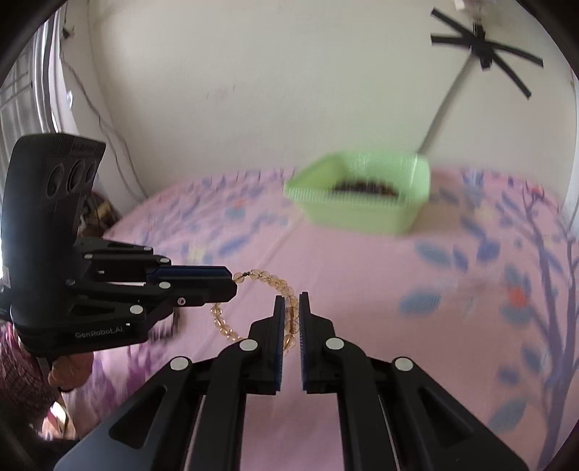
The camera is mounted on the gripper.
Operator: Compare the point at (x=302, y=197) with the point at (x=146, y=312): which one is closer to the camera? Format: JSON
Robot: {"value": "point at (x=146, y=312)"}
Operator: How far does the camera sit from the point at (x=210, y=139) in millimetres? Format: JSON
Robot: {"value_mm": 477}
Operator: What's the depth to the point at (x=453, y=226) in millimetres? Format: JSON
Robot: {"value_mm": 219}
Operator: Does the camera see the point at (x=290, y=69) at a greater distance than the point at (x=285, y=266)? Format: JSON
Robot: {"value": true}
